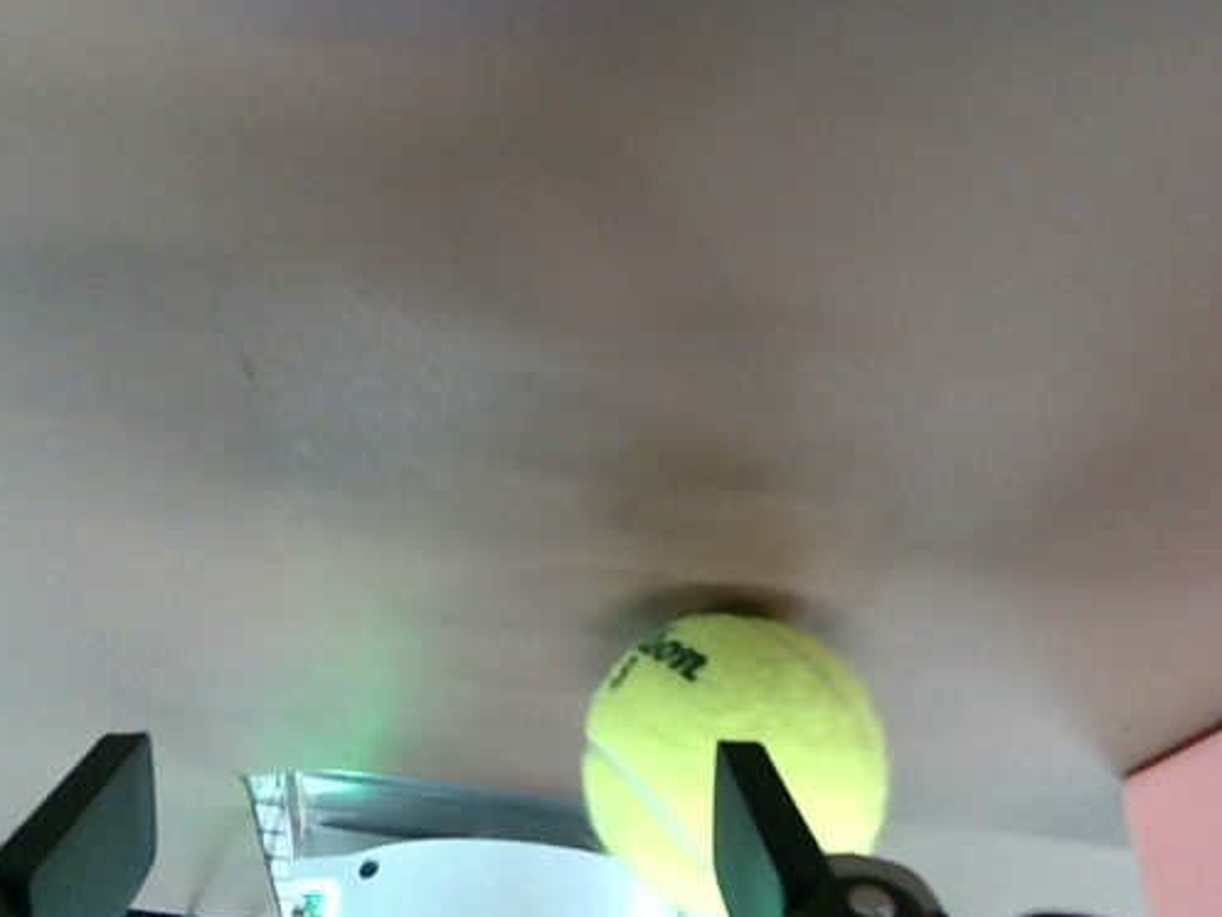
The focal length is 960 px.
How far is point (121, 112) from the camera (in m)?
0.135
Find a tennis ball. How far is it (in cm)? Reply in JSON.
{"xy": [723, 676], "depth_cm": 19.6}
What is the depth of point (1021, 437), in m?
0.172
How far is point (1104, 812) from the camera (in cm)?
30.9
